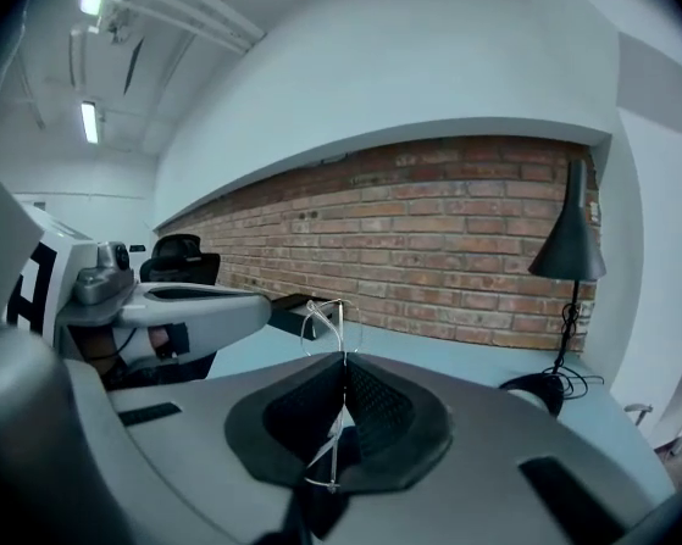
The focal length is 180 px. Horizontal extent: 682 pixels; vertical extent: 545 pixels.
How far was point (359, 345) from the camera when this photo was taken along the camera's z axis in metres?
0.559

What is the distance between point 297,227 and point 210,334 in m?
0.796

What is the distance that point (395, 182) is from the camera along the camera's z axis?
591 millimetres

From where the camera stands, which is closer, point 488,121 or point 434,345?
point 488,121

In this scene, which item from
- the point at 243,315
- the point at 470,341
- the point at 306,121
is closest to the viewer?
the point at 243,315

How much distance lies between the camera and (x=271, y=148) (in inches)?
28.11

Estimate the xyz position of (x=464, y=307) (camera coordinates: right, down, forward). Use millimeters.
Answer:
(396, 118, 521)

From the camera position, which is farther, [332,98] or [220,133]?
[220,133]

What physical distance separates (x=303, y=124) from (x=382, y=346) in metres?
0.874

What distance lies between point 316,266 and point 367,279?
0.806ft

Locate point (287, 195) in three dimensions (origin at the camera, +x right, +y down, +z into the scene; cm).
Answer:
(-27.1, -38.2, 86.4)

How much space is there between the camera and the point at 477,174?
1.477 ft

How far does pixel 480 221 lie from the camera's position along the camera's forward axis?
470 mm

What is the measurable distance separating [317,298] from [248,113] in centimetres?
113.1

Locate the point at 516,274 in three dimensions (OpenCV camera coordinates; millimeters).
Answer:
(532, 13, 427)

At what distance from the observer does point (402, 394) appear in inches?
2.49

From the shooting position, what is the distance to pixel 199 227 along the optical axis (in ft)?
4.994

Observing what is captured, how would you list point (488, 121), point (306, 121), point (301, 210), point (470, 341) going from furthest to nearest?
point (301, 210)
point (306, 121)
point (470, 341)
point (488, 121)

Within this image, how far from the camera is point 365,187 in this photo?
652 mm

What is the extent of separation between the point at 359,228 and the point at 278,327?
0.478m

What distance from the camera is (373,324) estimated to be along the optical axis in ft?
2.274

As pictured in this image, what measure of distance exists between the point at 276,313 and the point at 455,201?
2.385 ft

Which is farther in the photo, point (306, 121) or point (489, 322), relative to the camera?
point (306, 121)
